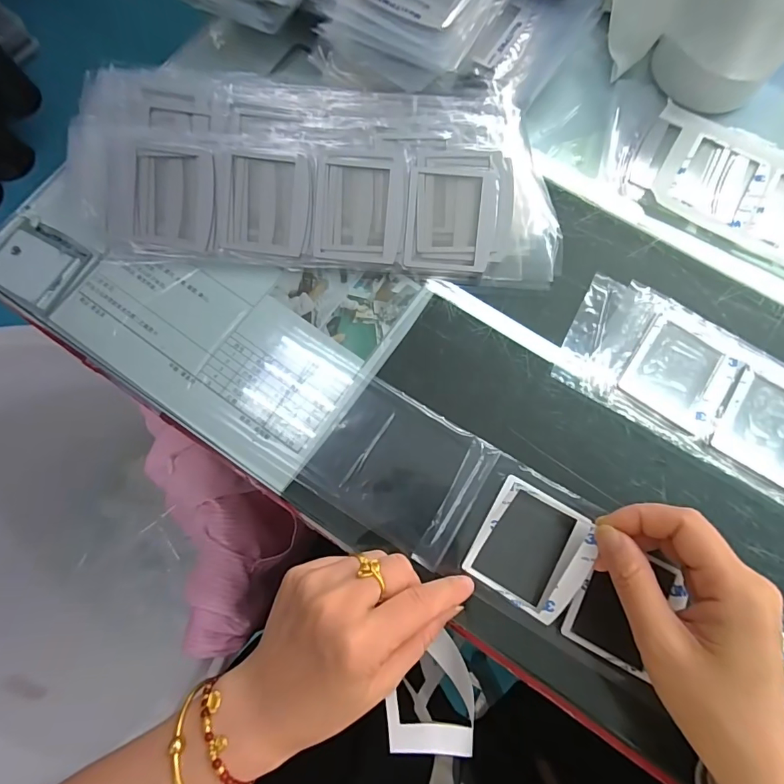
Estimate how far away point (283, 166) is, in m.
0.299
